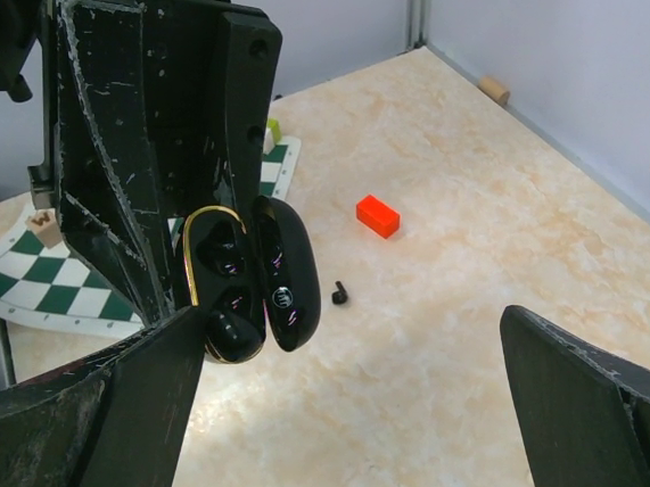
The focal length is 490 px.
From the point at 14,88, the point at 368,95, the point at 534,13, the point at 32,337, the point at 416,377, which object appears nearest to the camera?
the point at 14,88

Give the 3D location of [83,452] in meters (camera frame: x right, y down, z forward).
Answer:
(-0.041, 0.035, 0.086)

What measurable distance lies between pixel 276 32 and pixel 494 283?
42.8 centimetres

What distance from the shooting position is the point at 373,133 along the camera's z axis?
0.712m

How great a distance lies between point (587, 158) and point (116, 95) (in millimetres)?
653

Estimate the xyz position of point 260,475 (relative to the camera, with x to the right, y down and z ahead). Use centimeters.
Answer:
(-5.7, 20.6, 43.9)

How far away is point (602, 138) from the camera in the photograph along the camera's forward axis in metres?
0.626

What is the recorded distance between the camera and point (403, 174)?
0.655 metres

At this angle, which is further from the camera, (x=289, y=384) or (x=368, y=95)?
(x=368, y=95)

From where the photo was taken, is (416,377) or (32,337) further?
(32,337)

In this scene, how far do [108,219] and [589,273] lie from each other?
1.687 feet

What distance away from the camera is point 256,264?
0.569 feet

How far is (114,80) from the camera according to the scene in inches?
6.45

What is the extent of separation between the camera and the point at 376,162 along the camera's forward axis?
0.674 meters

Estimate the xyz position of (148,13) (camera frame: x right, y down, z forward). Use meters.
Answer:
(-0.059, -0.078, 0.172)

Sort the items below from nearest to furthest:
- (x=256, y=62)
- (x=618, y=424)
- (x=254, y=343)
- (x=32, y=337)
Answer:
(x=618, y=424)
(x=254, y=343)
(x=256, y=62)
(x=32, y=337)

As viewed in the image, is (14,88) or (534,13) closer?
(14,88)

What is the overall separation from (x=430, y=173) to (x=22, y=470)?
0.624m

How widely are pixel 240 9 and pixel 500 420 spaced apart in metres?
0.412

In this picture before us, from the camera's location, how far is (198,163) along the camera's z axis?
21.1cm

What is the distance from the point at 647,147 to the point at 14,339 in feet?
2.492

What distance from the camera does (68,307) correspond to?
568 mm

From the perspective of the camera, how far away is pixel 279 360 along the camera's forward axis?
506mm
